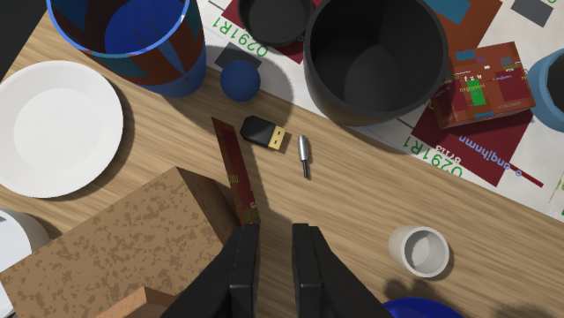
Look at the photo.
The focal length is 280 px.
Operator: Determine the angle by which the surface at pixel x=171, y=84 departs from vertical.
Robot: 9 degrees
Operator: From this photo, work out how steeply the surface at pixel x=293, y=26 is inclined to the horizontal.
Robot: 0 degrees
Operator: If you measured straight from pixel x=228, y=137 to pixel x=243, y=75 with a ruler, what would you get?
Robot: 0.059 meters
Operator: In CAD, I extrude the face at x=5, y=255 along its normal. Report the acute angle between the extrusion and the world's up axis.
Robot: 0 degrees
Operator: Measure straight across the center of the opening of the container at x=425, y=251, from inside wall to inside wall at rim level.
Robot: 0.037 meters
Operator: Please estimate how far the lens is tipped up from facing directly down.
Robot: 8 degrees
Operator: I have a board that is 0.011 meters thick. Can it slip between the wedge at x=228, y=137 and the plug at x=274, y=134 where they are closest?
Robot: nope
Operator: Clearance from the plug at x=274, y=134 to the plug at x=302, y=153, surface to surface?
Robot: 0.014 meters
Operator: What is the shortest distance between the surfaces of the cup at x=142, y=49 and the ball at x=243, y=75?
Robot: 0.016 meters
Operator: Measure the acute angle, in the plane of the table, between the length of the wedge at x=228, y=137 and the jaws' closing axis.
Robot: 73 degrees
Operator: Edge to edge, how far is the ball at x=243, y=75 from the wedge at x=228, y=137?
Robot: 0.024 meters
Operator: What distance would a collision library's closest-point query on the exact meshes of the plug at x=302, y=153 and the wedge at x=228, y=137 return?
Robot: 0.054 meters
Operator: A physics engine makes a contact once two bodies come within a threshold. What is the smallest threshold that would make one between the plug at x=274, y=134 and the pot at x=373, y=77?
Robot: 0.039 meters
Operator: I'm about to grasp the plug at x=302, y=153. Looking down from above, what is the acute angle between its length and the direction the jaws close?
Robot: 84 degrees
